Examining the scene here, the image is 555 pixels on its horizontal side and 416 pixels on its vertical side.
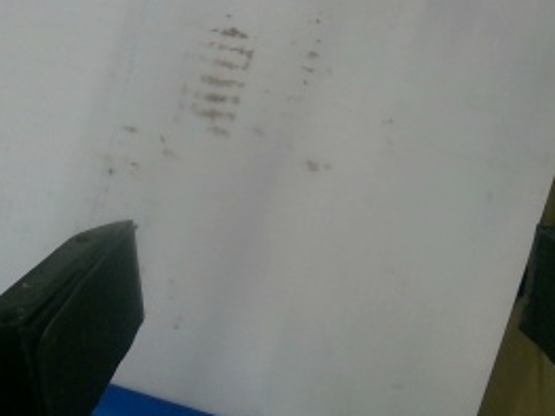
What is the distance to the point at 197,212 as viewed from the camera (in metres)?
0.314

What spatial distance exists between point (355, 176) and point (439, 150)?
6.0cm

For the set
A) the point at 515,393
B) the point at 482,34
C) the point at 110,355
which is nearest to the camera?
the point at 110,355

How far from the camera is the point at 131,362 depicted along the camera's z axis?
31.8 cm

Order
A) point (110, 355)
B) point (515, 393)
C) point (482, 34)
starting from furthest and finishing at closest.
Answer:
point (515, 393) > point (482, 34) > point (110, 355)

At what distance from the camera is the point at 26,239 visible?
31.6 centimetres

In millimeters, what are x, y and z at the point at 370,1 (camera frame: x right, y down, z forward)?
(63, -139, 308)

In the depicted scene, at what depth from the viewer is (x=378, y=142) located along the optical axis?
12.27 inches

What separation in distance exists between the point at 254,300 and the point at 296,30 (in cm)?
18.6

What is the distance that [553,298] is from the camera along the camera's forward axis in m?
0.085

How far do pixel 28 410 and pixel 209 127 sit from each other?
26.3cm

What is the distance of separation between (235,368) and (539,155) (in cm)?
25.6

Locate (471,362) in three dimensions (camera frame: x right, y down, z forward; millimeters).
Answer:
(136, 108, 317)

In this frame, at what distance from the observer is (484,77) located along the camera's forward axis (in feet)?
1.015

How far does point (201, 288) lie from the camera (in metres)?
0.316

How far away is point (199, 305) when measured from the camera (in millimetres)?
316

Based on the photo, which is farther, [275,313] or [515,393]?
[515,393]

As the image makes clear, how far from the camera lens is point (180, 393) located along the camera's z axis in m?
0.318

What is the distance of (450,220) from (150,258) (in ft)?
0.681

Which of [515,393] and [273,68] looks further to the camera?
[515,393]

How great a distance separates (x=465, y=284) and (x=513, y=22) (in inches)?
7.16

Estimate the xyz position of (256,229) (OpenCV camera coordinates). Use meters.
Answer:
(-0.014, 0.014, 0.314)

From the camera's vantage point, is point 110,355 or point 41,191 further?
point 41,191
